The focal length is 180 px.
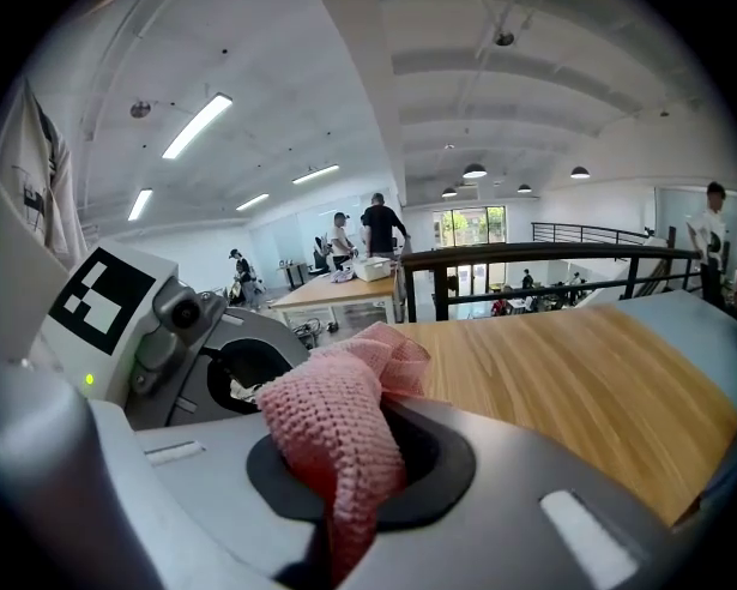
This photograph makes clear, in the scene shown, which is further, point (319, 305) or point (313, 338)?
point (313, 338)

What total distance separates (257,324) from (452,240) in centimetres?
709.0

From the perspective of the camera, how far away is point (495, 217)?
5629mm

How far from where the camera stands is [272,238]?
576.0 centimetres

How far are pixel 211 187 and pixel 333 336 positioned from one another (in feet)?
19.42

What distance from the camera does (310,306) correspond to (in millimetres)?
1362

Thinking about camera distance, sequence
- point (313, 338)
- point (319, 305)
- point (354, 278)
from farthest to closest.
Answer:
1. point (313, 338)
2. point (354, 278)
3. point (319, 305)

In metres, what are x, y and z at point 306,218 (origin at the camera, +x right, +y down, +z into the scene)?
(-1.989, -2.454, 5.411)

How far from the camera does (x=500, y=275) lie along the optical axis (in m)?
5.86

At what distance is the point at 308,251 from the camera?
5.69 meters

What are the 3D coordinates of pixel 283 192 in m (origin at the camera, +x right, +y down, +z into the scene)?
(-2.741, -3.346, 5.129)

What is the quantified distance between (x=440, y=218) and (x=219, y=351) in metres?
7.04

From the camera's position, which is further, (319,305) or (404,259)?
(319,305)

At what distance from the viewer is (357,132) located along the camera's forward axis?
3.49m

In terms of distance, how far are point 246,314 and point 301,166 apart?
5.90 metres

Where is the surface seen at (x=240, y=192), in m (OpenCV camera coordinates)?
(-4.190, -3.408, 4.773)

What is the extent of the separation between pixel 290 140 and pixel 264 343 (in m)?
5.21

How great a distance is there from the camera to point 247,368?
0.12 m

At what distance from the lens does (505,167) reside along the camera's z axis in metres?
4.38

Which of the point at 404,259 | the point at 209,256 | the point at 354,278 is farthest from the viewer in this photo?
the point at 209,256

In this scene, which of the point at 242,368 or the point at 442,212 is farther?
the point at 442,212

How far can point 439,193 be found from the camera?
18.325 ft

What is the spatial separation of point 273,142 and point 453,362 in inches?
206.31
